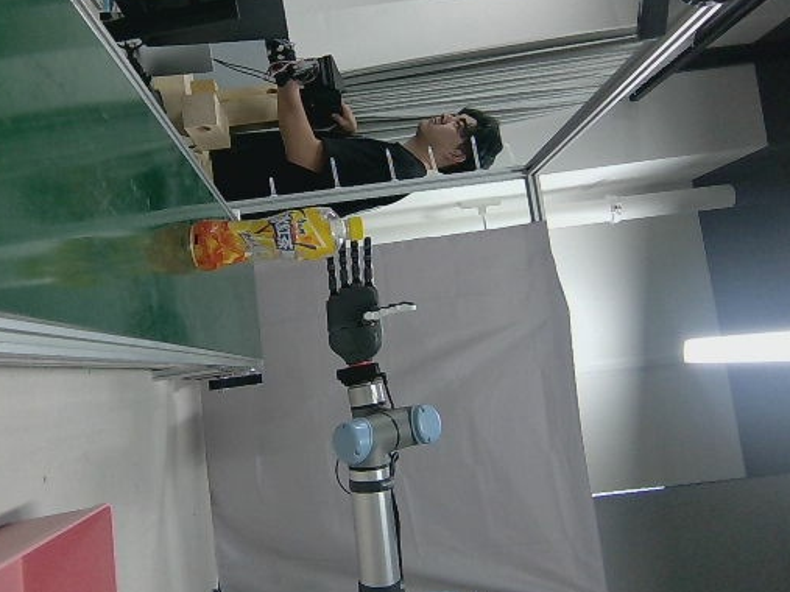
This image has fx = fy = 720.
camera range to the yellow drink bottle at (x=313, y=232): 1005 mm
